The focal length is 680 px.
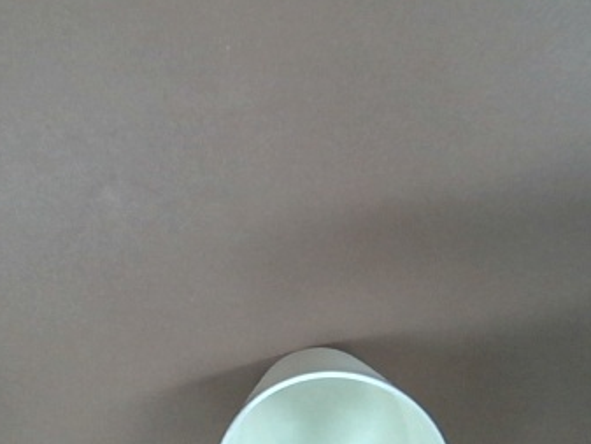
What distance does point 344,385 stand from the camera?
0.962 ft

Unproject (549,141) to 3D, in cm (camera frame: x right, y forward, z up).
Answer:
(10.6, 29.6, 3.4)

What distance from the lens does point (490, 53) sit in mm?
294

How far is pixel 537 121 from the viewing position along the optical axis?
0.296m

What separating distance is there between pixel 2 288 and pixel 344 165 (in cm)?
16.1

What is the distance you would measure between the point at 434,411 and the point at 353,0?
0.588 feet

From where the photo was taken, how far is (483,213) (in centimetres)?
29.6

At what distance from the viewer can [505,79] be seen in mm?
295

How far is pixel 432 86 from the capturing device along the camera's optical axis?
29.4 cm

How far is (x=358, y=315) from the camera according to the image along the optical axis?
0.973 ft

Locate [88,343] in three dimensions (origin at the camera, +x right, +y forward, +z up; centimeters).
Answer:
(-9.2, 29.5, -5.4)

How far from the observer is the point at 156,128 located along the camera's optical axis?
0.293 m

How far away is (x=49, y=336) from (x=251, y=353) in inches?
3.56

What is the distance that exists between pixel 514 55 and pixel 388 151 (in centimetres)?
6.6

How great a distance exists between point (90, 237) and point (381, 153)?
13.2cm

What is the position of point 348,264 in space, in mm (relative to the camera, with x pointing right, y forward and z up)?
(22, 296, -18)

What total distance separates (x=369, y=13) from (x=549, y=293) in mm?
142

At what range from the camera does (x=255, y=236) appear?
11.60 inches
